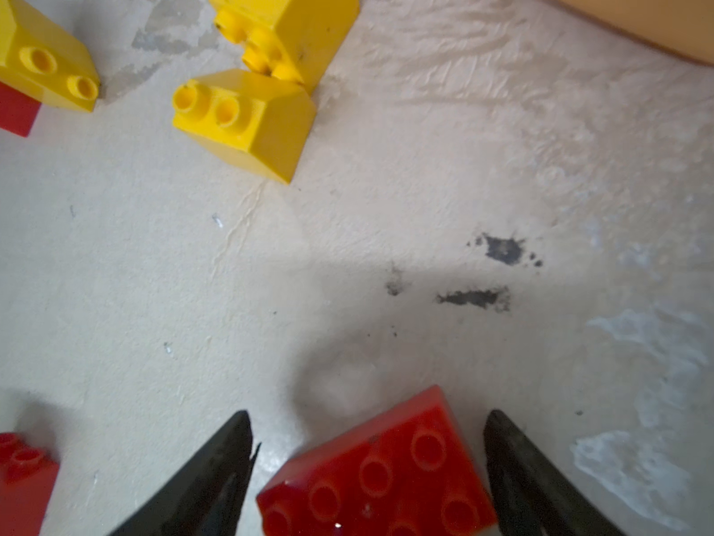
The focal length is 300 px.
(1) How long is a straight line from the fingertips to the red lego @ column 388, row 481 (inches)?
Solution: 0.7 inches
